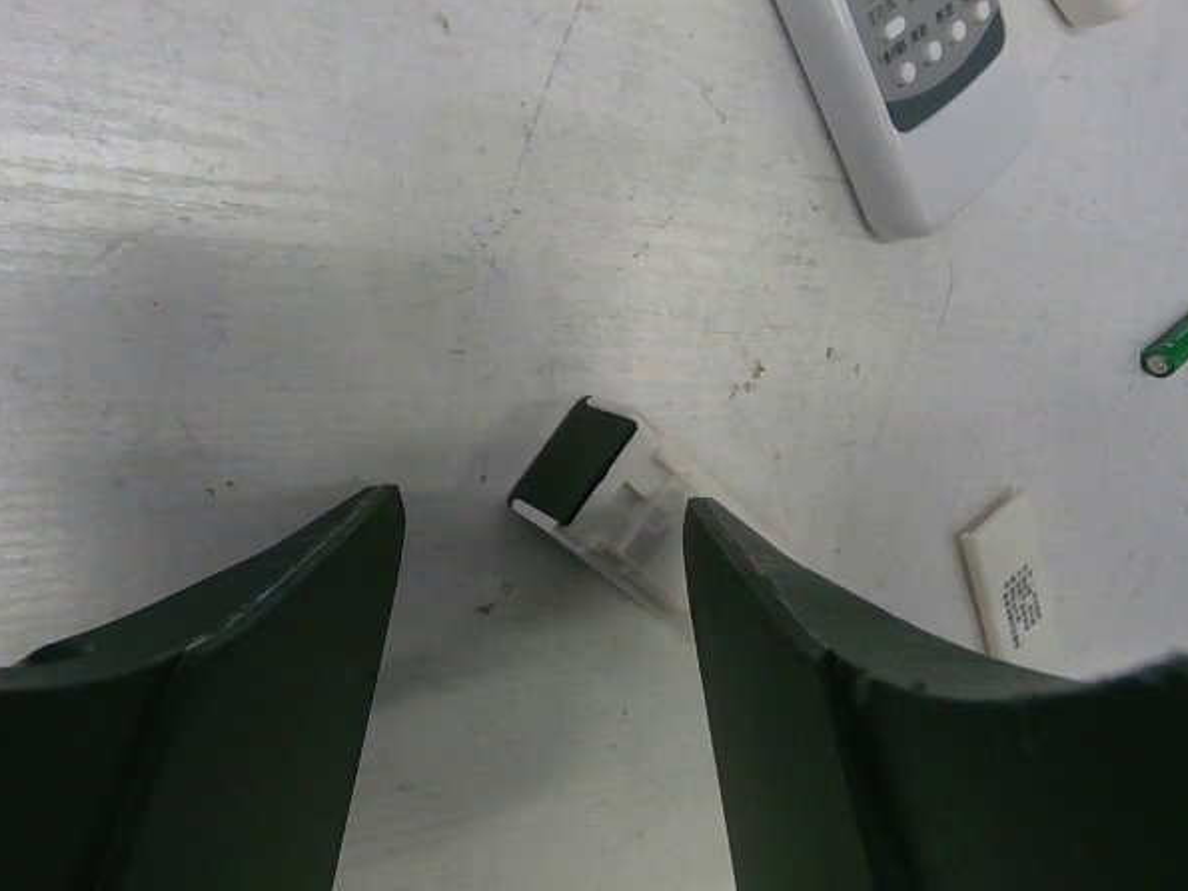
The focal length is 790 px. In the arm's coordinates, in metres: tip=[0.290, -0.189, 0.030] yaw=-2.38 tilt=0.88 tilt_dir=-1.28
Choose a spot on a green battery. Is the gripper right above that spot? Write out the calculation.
Green battery: at (1177, 340)
Where the gripper would land: (538, 510)
Offset right in the image ≈ 0.243 m
Offset up in the image ≈ 0.031 m
Image right, in the arm's axes = (cos(yaw), sin(yaw)) = (cos(-2.38), sin(-2.38)) = (-0.724, -0.690)
Image up, in the arm's axes = (-sin(yaw), cos(yaw)) = (0.690, -0.724)
Move = offset right × image right + offset up × image up = 0.243 × (-0.724, -0.690) + 0.031 × (0.690, -0.724) = (-0.155, -0.190) m
Goal = tip + move = (0.290, -0.189) + (-0.155, -0.190) = (0.135, -0.379) m
Distance to move = √((-0.155)² + (-0.190)²) = 0.245 m
Lined up (within 0.02 m)? 0.245 ≥ 0.02, so no
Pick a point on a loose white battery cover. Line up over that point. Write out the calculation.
Loose white battery cover: at (1009, 572)
Where the gripper would land: (538, 510)
Offset right in the image ≈ 0.166 m
Offset up in the image ≈ -0.040 m
Image right, in the arm's axes = (cos(yaw), sin(yaw)) = (cos(-2.38), sin(-2.38)) = (-0.724, -0.690)
Image up, in the arm's axes = (-sin(yaw), cos(yaw)) = (0.690, -0.724)
Move = offset right × image right + offset up × image up = 0.166 × (-0.724, -0.690) + (-0.040) × (0.690, -0.724) = (-0.148, -0.086) m
Goal = tip + move = (0.290, -0.189) + (-0.148, -0.086) = (0.142, -0.275) m
Distance to move = √((-0.148)² + (-0.086)²) = 0.171 m
Lined up to begin with (within 0.02 m)? 0.171 ≥ 0.02, so no
